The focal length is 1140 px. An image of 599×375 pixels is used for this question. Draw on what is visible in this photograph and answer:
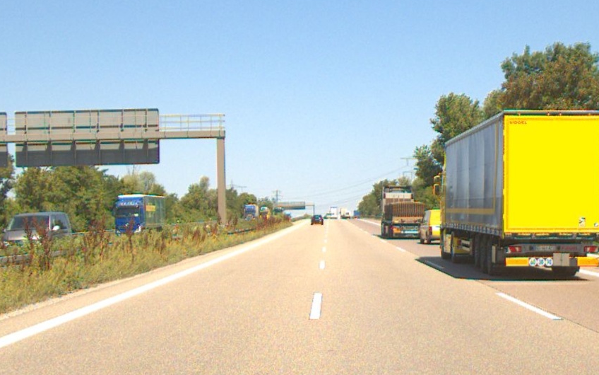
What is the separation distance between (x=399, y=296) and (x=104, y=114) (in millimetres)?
57130

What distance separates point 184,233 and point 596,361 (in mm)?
36112

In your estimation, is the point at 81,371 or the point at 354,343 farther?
the point at 354,343

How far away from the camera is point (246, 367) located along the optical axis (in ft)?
39.1

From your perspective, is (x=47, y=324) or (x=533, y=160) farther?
(x=533, y=160)

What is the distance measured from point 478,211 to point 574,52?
47991mm

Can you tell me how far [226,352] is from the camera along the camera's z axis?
43.7 feet

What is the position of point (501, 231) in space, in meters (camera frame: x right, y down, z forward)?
(5.13, 1.05, 28.74)

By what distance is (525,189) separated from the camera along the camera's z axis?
88.5 feet

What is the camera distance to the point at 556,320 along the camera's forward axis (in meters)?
17.2

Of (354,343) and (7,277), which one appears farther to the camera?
(7,277)

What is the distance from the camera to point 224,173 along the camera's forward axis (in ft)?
248

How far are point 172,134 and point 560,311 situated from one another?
59054mm

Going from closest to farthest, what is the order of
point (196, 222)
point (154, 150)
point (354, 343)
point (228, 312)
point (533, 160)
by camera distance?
1. point (354, 343)
2. point (228, 312)
3. point (533, 160)
4. point (196, 222)
5. point (154, 150)

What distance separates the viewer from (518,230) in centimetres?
2713

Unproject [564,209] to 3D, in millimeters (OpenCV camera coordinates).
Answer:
(6360, 511, 26970)

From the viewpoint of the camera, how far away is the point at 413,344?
14.1m

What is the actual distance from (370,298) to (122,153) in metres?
56.9

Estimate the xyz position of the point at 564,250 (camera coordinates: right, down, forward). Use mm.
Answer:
(6386, 1454, 27186)

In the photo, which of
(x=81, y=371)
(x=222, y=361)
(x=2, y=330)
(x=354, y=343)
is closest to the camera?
(x=81, y=371)

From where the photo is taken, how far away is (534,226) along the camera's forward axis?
88.8 ft

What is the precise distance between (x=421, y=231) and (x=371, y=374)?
6685cm

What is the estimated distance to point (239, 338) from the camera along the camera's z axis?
1488 centimetres
